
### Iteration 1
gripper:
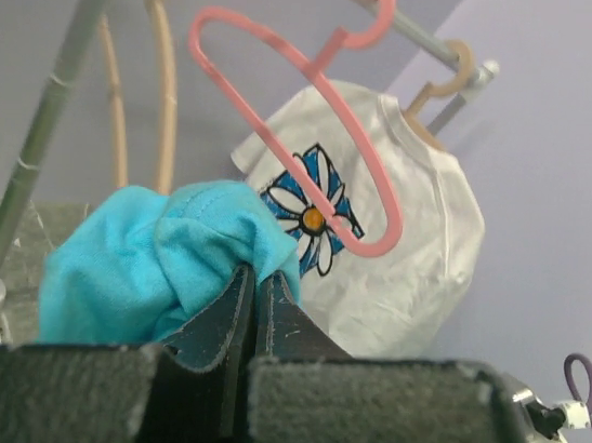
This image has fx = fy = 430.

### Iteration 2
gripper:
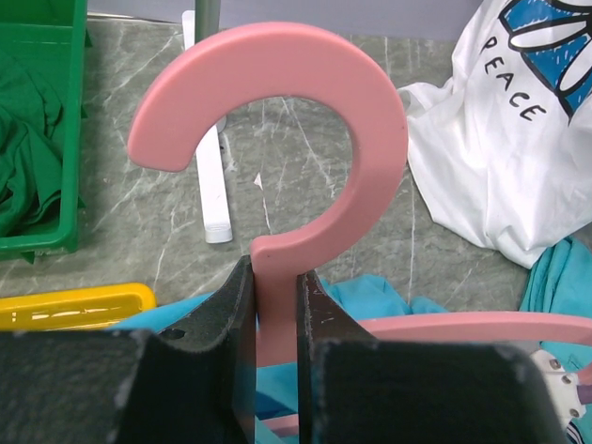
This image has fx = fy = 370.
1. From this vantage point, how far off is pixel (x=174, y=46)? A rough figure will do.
It's 54 centimeters away.
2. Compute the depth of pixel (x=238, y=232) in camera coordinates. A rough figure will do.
Somewhere near 43 centimeters.
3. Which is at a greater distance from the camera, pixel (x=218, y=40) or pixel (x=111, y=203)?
Pixel (x=111, y=203) is the more distant one.
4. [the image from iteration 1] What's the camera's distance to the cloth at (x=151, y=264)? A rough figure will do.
The depth is 14 centimeters.
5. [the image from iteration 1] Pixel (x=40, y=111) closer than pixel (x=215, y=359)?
no
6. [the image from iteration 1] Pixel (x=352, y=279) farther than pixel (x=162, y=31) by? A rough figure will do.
Depth difference is 29 centimeters.
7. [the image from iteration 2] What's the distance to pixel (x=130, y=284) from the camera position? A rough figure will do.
It's about 32 centimeters away.
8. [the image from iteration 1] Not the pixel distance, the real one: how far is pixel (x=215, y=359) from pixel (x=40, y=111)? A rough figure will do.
Close to 39 centimeters.
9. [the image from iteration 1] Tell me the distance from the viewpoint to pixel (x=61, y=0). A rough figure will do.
I'd estimate 50 centimeters.
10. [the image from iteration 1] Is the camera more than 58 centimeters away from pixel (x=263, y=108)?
yes
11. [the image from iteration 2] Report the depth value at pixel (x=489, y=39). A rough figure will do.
52 centimeters from the camera.
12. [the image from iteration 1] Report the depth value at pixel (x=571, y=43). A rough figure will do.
The depth is 69 centimeters.
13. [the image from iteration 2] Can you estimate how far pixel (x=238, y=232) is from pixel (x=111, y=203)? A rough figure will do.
Estimated: 15 centimeters.
